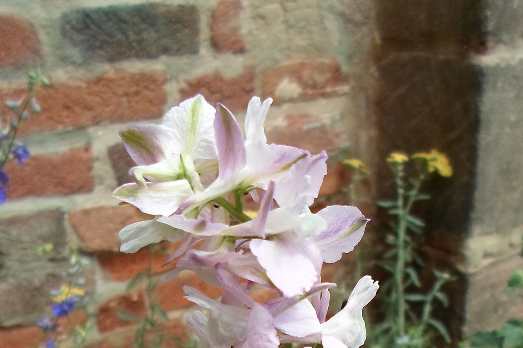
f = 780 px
Input: dist the red brick seen at (x=93, y=101) to the stone block seen at (x=132, y=31)?
Output: ~11.2 centimetres
Input: dist point (x=491, y=166) to point (x=114, y=38)?
Output: ~59.6 centimetres
Input: dist point (x=449, y=6) to point (x=13, y=218)?
Output: ~71.7 centimetres
